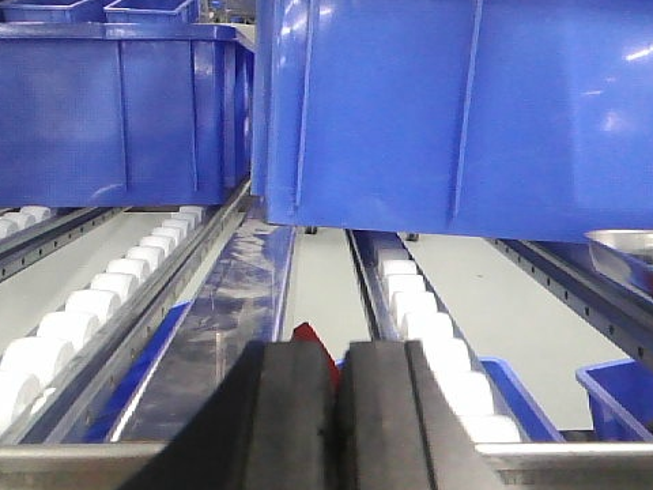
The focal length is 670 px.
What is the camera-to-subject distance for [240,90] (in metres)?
0.713

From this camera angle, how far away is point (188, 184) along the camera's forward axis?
0.659m

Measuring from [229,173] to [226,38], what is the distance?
5.65 inches

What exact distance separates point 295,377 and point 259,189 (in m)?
0.363

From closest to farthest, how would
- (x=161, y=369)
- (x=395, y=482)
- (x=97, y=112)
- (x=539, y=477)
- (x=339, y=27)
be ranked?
(x=395, y=482)
(x=539, y=477)
(x=161, y=369)
(x=339, y=27)
(x=97, y=112)

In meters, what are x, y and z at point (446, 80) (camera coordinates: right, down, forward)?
(0.075, -0.103, 0.414)

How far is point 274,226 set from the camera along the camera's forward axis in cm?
47.5

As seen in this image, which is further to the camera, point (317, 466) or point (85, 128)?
point (85, 128)

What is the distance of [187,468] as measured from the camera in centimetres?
7.6

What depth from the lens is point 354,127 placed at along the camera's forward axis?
423 mm

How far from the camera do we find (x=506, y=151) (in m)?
0.433

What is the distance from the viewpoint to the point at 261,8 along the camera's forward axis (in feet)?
1.338

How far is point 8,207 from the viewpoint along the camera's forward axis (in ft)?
2.147

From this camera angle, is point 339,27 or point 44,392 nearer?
point 44,392

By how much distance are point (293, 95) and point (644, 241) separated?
232 millimetres

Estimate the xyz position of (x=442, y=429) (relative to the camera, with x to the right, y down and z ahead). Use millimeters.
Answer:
(14, 22, 83)

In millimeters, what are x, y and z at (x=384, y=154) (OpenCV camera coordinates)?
(37, -58, 430)

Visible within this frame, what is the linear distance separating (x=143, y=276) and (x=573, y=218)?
0.948ft

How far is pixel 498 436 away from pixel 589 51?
27.0 centimetres

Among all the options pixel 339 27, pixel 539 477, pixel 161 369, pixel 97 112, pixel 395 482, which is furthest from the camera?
pixel 97 112

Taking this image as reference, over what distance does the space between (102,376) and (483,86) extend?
10.85 inches

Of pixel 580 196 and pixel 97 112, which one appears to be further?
pixel 97 112

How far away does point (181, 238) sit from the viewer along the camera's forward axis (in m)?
0.572
